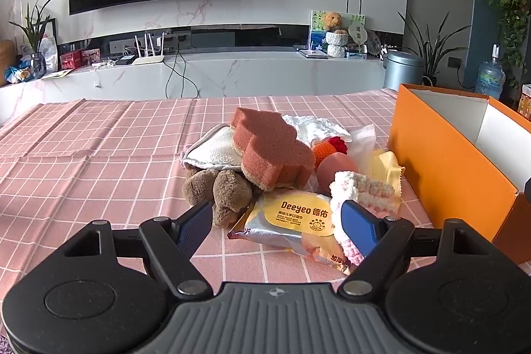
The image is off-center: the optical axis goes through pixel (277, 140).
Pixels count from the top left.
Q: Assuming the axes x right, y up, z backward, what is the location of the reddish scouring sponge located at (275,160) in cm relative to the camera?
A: [-0.1, -2.1, -28.0]
